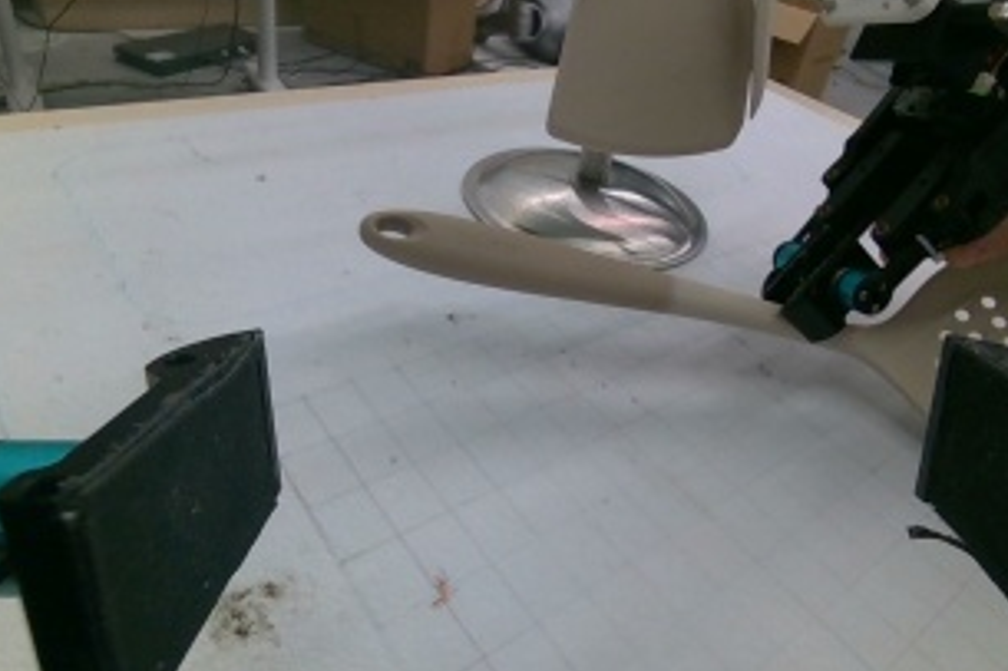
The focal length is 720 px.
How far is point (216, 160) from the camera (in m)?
0.407
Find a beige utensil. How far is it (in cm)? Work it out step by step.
Position in the image: (659, 44)
Opposite edges: (569, 35), (750, 50)
Apparent size = √((750 - 569)² + (50 - 35)²) = 182 px
True size ≈ 8.5 cm
Depth = focal length · true size / apparent size = 720 · 8.5 / 182 = 33.6 cm
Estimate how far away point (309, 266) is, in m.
0.341
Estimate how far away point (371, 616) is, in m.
0.207
